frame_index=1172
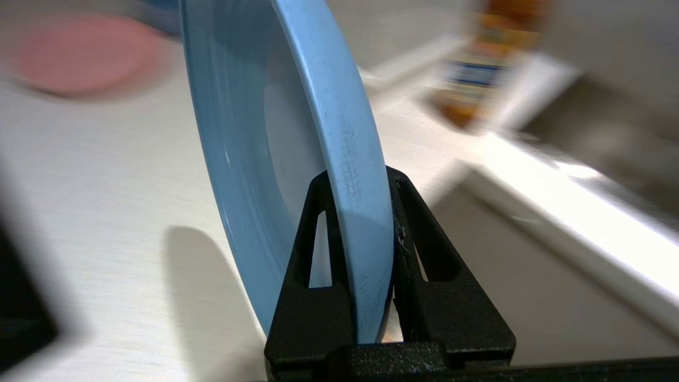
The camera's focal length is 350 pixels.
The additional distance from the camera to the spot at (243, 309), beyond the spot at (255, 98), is 0.139 meters.
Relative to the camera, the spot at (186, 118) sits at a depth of 0.491 meters.
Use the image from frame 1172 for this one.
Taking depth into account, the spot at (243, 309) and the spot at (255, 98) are 0.223 meters apart.
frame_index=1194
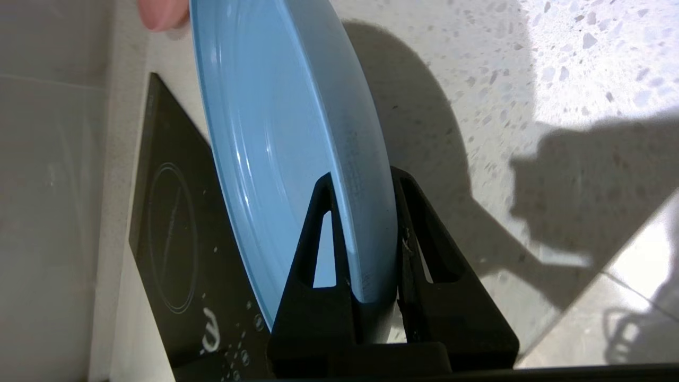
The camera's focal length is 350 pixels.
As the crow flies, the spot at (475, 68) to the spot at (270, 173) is 0.126 meters.
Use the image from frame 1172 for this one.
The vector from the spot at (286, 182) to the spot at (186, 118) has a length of 0.358 meters.
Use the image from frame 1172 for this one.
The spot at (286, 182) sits 0.204 meters from the camera.
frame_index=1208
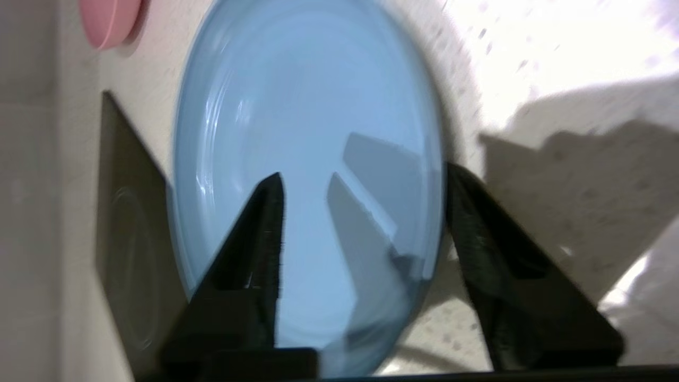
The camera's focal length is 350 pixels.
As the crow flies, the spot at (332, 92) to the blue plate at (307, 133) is 0.029 meters.
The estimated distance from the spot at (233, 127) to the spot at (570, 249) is 0.203 meters.
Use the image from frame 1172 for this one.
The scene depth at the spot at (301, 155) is 0.181 meters.
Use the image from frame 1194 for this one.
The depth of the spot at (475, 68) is 0.163 meters.
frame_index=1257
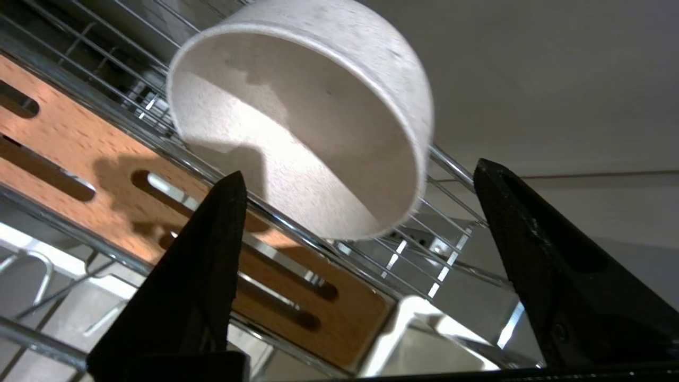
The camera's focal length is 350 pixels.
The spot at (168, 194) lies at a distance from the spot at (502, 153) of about 0.278 meters.
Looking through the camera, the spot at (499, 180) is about 0.102 meters away.
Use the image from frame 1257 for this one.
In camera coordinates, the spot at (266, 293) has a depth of 0.171 meters.
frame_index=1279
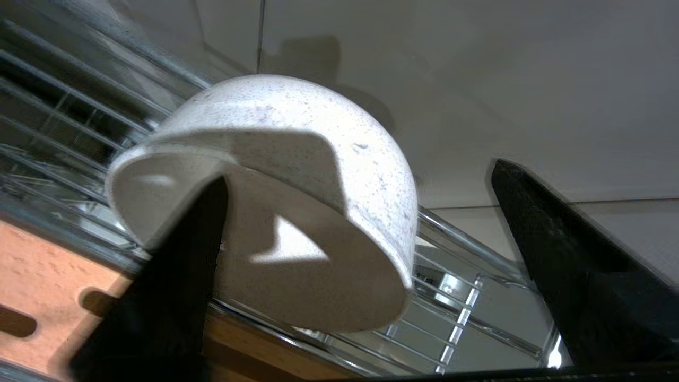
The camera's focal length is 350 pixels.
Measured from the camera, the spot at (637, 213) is 0.231 meters away.
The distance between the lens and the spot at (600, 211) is 0.255 meters.
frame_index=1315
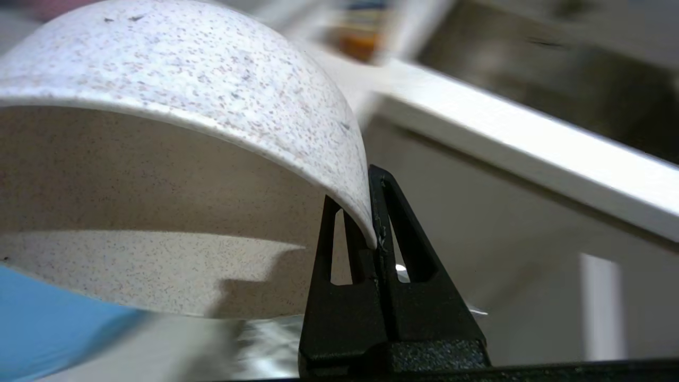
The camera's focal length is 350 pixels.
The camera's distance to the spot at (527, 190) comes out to 0.417 meters.
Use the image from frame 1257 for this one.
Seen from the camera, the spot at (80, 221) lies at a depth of 0.143 meters.
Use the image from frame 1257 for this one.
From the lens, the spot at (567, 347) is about 0.075 meters away.
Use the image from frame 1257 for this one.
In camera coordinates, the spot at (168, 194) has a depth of 0.150 meters.
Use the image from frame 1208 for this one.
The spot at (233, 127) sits 0.236 meters from the camera.
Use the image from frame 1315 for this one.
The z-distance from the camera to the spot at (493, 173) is 0.430 meters.
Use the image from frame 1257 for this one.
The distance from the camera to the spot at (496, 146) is 0.310 meters.
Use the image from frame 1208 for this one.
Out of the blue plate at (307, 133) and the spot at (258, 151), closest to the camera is the blue plate at (307, 133).
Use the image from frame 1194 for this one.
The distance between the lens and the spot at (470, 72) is 0.165 meters.
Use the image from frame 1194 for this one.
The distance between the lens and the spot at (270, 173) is 0.211 meters.
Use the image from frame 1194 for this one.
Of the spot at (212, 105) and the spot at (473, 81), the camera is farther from the spot at (212, 105).
